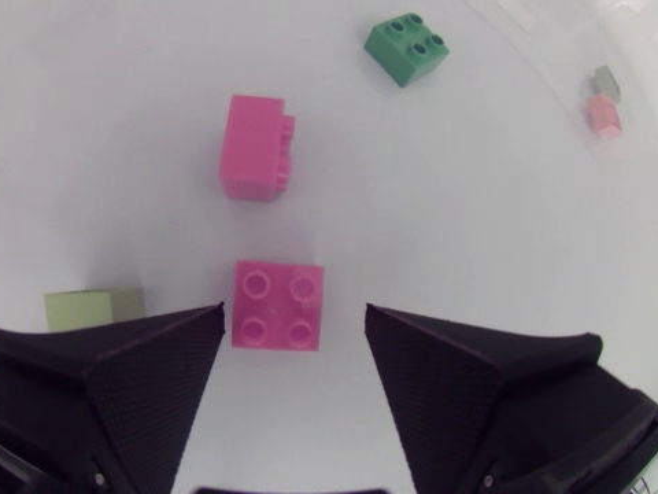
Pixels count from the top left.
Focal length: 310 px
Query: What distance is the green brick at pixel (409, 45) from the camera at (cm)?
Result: approximately 12.6 cm
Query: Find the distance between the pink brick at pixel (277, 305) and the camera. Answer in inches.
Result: approximately 4.2 in
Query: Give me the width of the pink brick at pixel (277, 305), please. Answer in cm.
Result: approximately 3.1 cm
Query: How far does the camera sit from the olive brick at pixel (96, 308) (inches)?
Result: approximately 3.4 in
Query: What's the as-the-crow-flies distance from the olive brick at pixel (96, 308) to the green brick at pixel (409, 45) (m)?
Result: approximately 0.173 m
